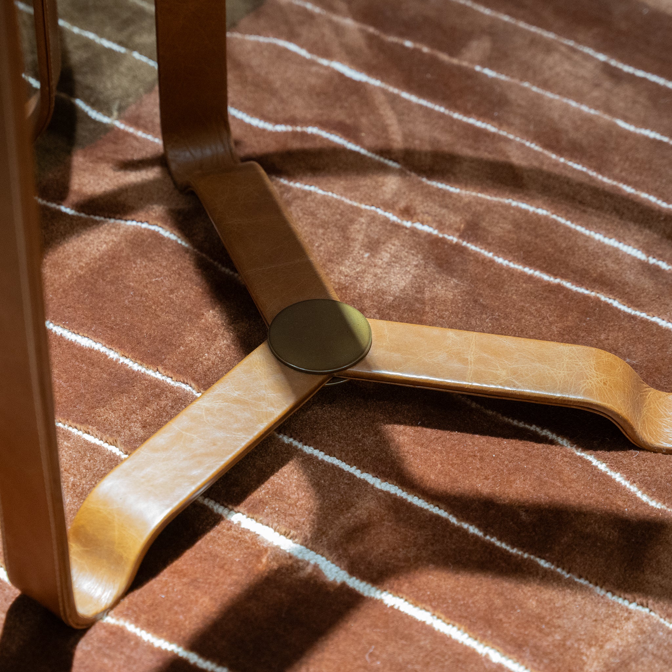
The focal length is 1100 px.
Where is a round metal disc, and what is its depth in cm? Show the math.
Pixel: (319, 336)
Edges: (268, 336), (370, 336)
Apparent span = 370 - 268 = 102 px
Physical span ≈ 8.5 cm
Depth = focal length · physical span / apparent span = 1100 · 8.5 / 102 = 91.7 cm
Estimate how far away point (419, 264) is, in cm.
106.4
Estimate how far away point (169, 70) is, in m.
1.041
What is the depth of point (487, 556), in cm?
84.7
